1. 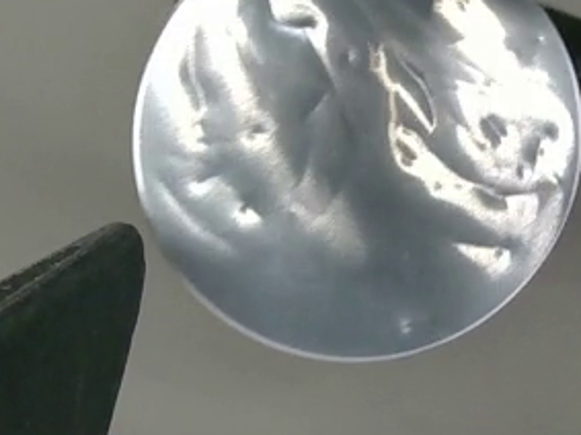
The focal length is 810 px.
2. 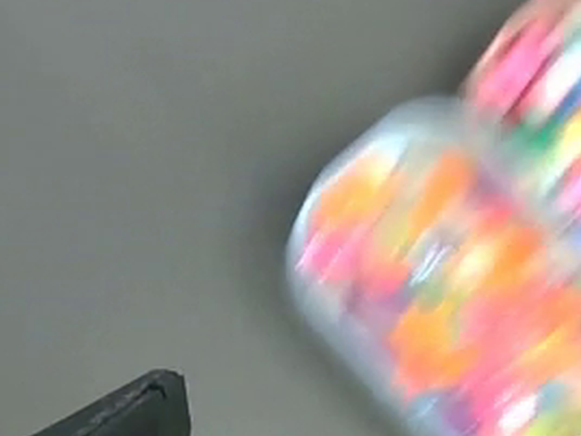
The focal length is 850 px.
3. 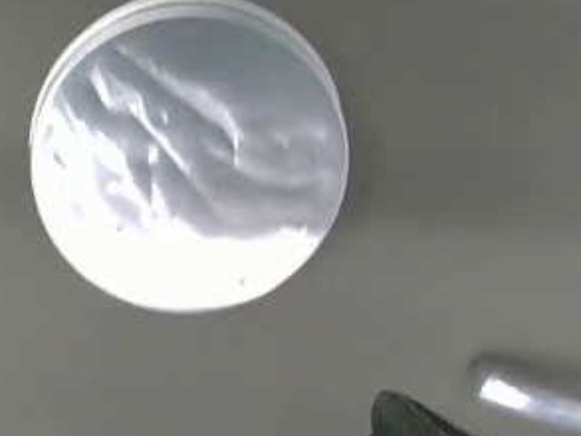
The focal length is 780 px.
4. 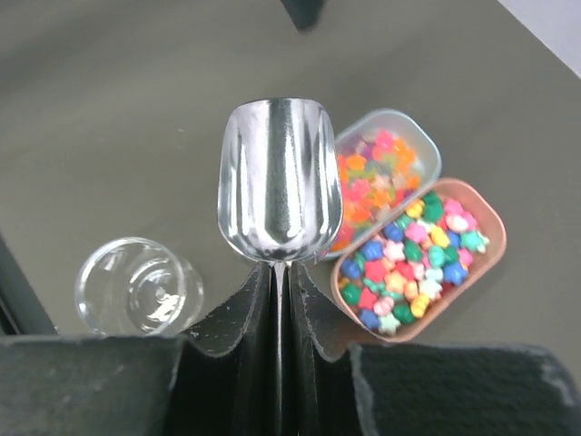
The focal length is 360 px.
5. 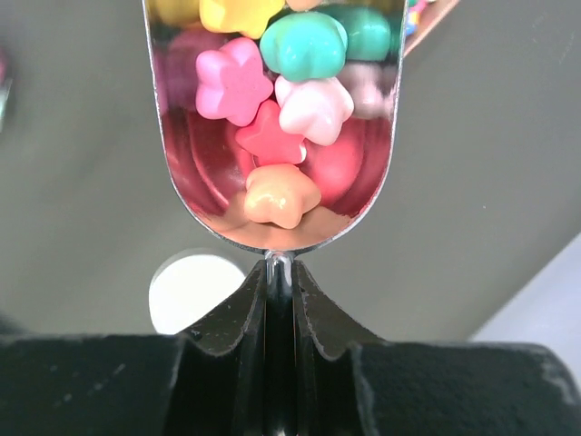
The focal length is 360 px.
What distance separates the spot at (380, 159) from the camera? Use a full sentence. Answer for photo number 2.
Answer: In camera coordinates, the spot at (380, 159) has a depth of 37.1 centimetres.
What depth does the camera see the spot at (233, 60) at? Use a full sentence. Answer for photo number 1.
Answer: The distance from the camera to the spot at (233, 60) is 13.8 centimetres.
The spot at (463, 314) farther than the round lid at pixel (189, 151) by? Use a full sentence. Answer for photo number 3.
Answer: The spot at (463, 314) is farther from the camera than the round lid at pixel (189, 151) by 4.3 centimetres.
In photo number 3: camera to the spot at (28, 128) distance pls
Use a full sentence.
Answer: Along the camera's viewing axis, the spot at (28, 128) is 20.5 centimetres out.
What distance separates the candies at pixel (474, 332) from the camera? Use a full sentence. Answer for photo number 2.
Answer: Relative to the camera, the candies at pixel (474, 332) sit at a depth of 36.7 centimetres.
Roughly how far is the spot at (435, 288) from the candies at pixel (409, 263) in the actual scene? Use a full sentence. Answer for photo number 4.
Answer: A straight line from the spot at (435, 288) to the candies at pixel (409, 263) would be 3.5 centimetres long.
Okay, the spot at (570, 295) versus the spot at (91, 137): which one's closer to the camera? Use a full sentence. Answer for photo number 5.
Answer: When the spot at (570, 295) and the spot at (91, 137) are compared by distance to the camera, the closer is the spot at (91, 137).
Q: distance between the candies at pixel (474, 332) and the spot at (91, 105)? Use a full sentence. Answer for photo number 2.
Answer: Taking depth into account, the candies at pixel (474, 332) and the spot at (91, 105) are 19.2 centimetres apart.
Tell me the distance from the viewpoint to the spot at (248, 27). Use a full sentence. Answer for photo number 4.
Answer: The distance between the lens and the spot at (248, 27) is 46.9 centimetres.
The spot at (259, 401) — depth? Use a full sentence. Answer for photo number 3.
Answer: Seen from the camera, the spot at (259, 401) lies at a depth of 25.4 centimetres.
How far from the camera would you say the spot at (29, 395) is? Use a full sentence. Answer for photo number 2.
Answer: The camera's distance to the spot at (29, 395) comes out to 35.7 centimetres.
